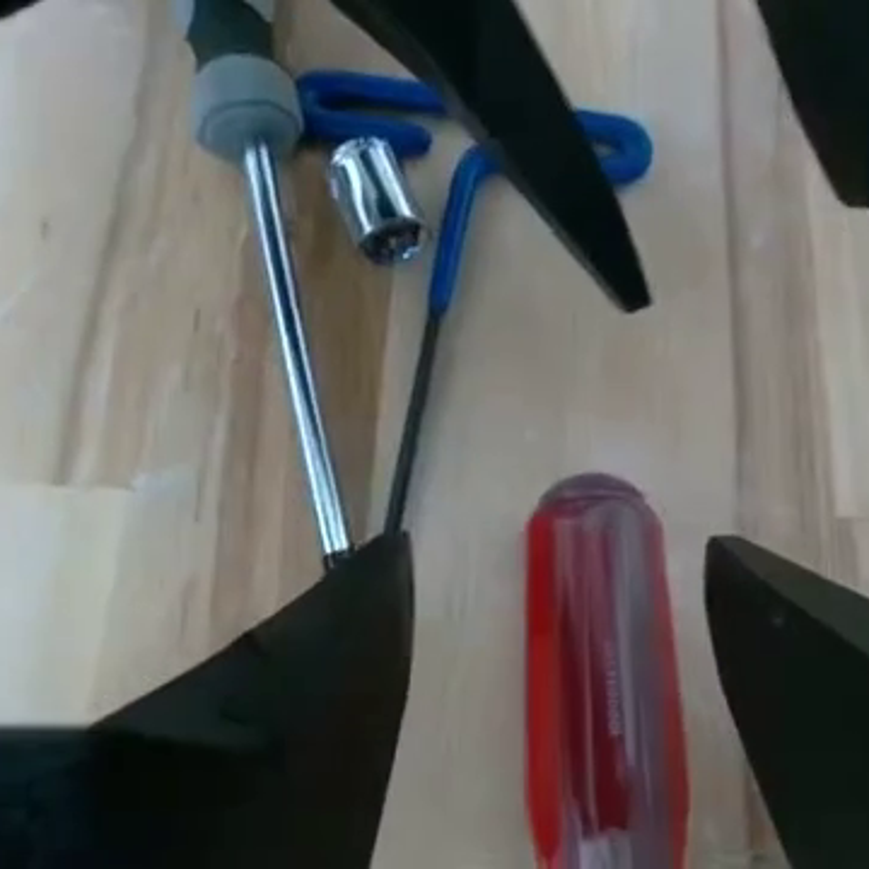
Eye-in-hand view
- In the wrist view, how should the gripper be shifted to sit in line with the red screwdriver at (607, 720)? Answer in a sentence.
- Move 0.3 in right and 1.0 in down to align with the red screwdriver at (607, 720).
